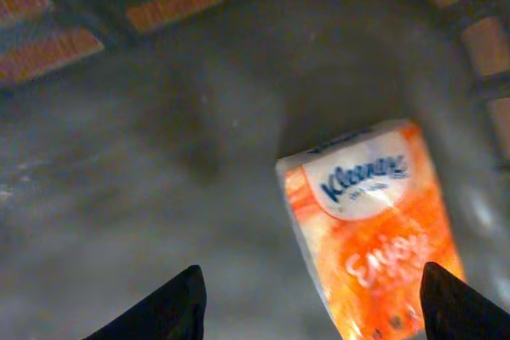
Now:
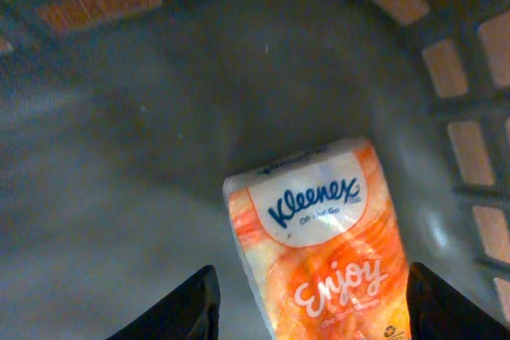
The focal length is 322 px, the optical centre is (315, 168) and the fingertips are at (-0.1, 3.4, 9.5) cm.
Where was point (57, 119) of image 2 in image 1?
[130, 111]
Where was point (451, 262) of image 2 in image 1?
[494, 239]
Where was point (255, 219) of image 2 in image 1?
[309, 194]
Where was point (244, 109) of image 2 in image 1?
[292, 95]
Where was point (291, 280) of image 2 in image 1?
[343, 251]
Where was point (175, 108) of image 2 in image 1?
[230, 97]
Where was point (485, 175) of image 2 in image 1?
out of view
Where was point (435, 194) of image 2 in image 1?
[477, 172]
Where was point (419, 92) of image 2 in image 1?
[459, 73]
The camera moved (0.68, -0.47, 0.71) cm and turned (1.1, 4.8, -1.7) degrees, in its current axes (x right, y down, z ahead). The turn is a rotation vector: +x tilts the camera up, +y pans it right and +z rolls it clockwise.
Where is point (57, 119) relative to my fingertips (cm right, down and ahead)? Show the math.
Same point in image 1: (130, 111)
Lens distortion: small
Without the rotation = (130, 111) rotated by (-1.1, -4.8, 1.7) degrees = (95, 108)
Parallax in x = 95 − 57 = 38 px
Pixels from centre = 95 − 315 = -220 px
Depth = (focal length × move right − pixels from centre × move ahead) ÷ parallax = (322 × 0.68 − (-220) × 0.71) ÷ 38 = (218.96 − (-156.2)) ÷ 38 = 375.16 ÷ 38 = 9.9 cm
Right of the camera = (x − centre x) × depth ÷ focal length = (57 − 315) × 9.9 ÷ 322 = -7.9 cm
Down from the camera = (y − centre y) × depth ÷ focal length = (119 − 168) × 9.9 ÷ 322 = -1.5 cm
From the fingertips = (right, down, depth) − fingertips = (-7.9, -1.5, 9.9) − (-0.1, 3.4, 9.5) = (-7.8, -4.9, 0.4) cm
Is that point where the fingertips would close? no
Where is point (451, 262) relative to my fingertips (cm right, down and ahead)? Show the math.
Same point in image 1: (494, 239)
Lens distortion: small
Without the rotation = (494, 239) rotated by (-1.1, -4.8, 1.7) degrees = (459, 247)
Parallax in y = 247 − 262 = -15 px
Pixels from centre = 247 − 168 = 79 px
Depth = (focal length × move down − pixels from centre × move ahead) ÷ parallax = (322 × (-0.47) − 79 × 0.71) ÷ (-15) = (-151.34 − 56.09) ÷ (-15) = -207.43 ÷ (-15) = 13.8 cm
Right of the camera = (x − centre x) × depth ÷ focal length = (451 − 315) × 13.8 ÷ 322 = 5.8 cm
Down from the camera = (y − centre y) × depth ÷ focal length = (262 − 168) × 13.8 ÷ 322 = 4.0 cm
From the fingertips = (right, down, depth) − fingertips = (5.8, 4.0, 13.8) − (-0.1, 3.4, 9.5) = (5.9, 0.6, 4.3) cm
Is that point where the fingertips would close? no
